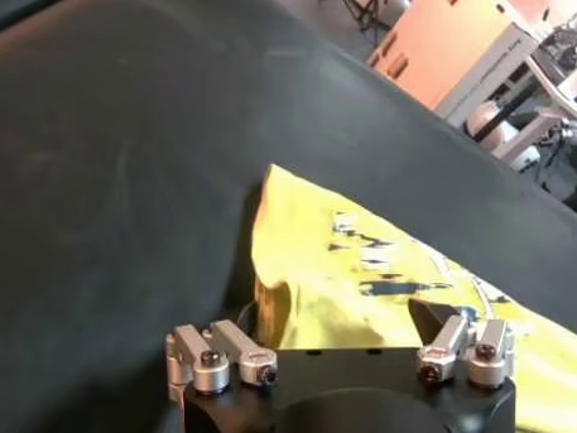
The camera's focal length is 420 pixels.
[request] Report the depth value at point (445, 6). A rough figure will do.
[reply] About 52 inches.
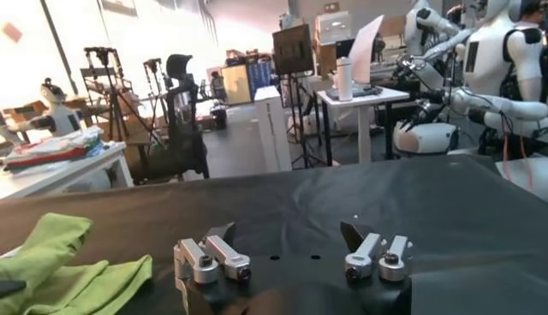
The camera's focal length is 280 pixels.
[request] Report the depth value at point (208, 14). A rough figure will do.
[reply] About 274 inches.
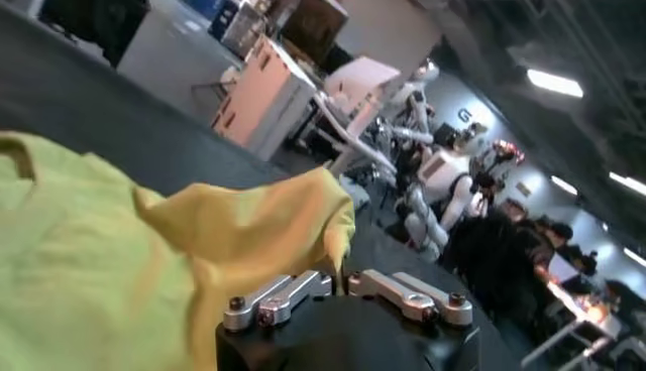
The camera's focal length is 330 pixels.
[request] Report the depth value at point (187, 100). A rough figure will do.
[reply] About 110 inches.
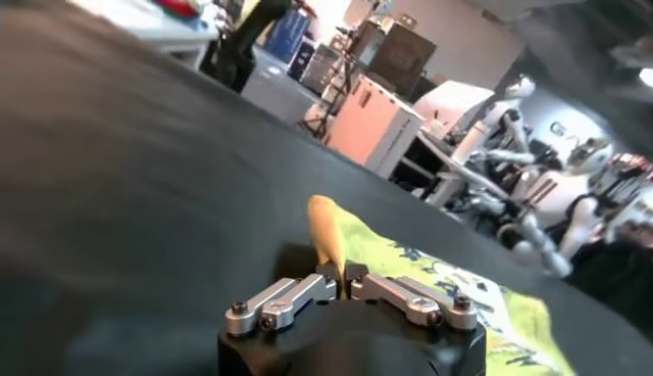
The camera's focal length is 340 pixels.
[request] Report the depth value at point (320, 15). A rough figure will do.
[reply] About 299 inches.
